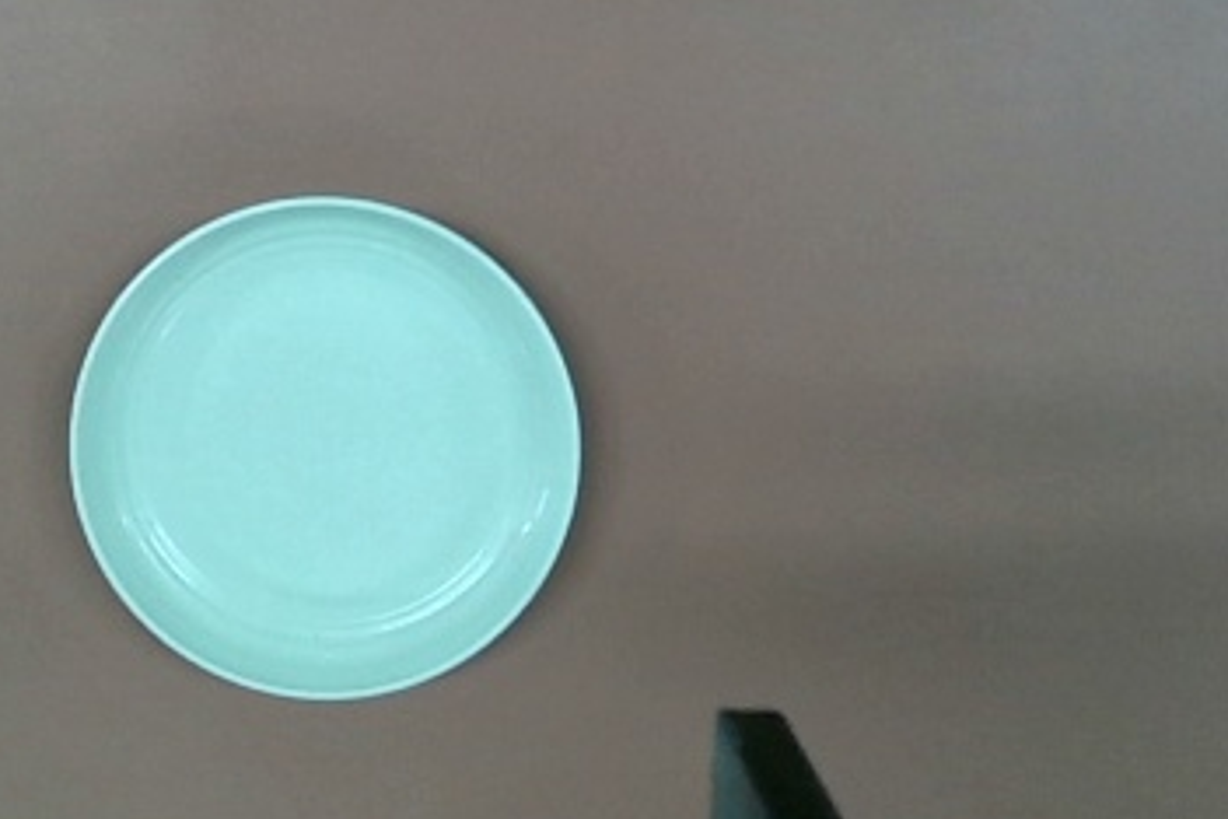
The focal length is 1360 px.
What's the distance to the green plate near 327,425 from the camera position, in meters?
0.545 meters

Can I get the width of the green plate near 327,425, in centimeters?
19.9 centimeters

